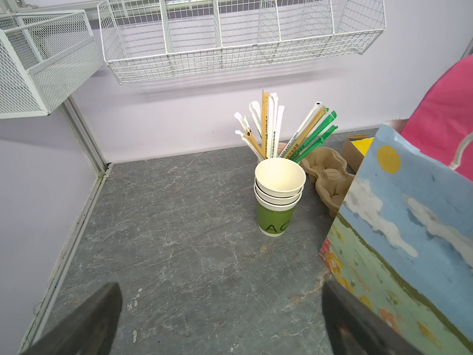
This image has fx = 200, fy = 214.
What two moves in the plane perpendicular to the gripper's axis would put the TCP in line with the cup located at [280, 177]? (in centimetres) It's 13.3 cm right and 9.3 cm down.
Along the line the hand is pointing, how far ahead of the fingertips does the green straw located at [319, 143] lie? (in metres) I'd say 0.293 m.
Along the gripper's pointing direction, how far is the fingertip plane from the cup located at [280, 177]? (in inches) About 12.1 in, forward only.
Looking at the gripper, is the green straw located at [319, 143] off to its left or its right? I'd say right.
